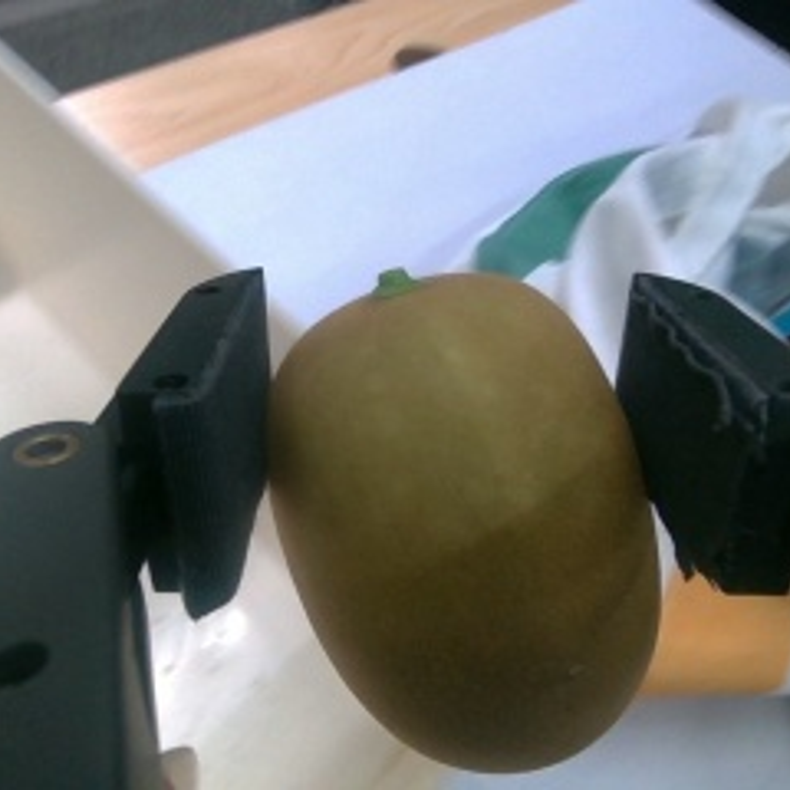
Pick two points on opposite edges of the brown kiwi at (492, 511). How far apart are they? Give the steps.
Physical size ≈ 5.1 cm
Endpoints: (292, 569), (637, 470)
Size in the image = sqrt((637 - 292)^2 + (569 - 470)^2) = 359 px
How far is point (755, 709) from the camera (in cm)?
27.5
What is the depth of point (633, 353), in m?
0.106
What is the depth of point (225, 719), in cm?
23.9
